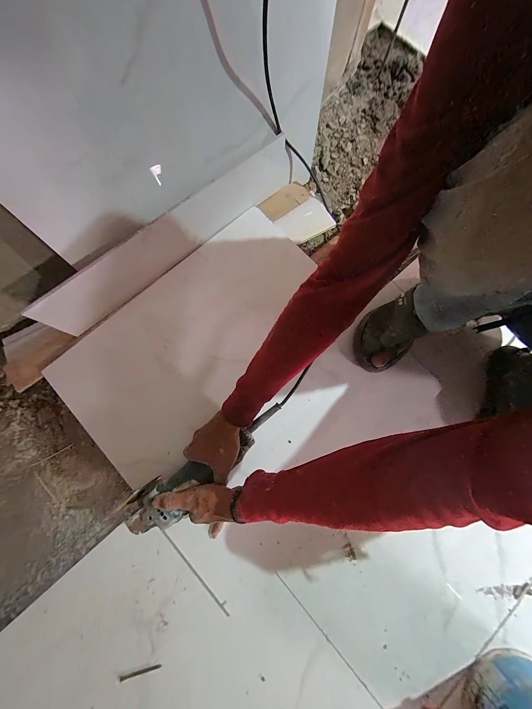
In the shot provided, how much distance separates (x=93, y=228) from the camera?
411 millimetres

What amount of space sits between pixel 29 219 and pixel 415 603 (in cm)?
92.0

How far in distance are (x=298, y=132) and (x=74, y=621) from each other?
3.365 feet

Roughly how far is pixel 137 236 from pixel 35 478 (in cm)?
53.9

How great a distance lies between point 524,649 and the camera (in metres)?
0.418

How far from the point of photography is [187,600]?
1.378ft

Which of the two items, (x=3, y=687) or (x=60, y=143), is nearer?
(x=60, y=143)

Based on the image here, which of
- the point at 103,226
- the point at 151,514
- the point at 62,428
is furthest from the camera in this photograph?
the point at 62,428

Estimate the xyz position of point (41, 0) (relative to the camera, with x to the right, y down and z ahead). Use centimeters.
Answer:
(-16.0, -25.2, 16.5)

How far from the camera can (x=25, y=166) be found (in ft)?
0.975

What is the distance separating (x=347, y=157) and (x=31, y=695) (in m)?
1.292

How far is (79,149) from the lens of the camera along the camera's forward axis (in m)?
0.314

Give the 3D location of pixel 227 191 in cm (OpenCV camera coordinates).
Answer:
(-8.1, -33.8, 48.2)

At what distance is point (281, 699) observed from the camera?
0.392 metres

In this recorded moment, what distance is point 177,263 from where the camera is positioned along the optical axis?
0.528m

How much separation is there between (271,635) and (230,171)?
85.4 centimetres

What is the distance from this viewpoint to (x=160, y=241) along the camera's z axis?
18.22 inches

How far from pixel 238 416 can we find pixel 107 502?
36.4 centimetres

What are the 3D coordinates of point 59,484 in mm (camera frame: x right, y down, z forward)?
(-429, 269, 481)

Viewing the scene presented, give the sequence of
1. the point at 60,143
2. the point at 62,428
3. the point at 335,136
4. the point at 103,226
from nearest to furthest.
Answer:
the point at 60,143, the point at 103,226, the point at 62,428, the point at 335,136

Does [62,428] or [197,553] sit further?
[62,428]

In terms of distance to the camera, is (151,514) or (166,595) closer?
(151,514)

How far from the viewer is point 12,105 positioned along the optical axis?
24.2 cm
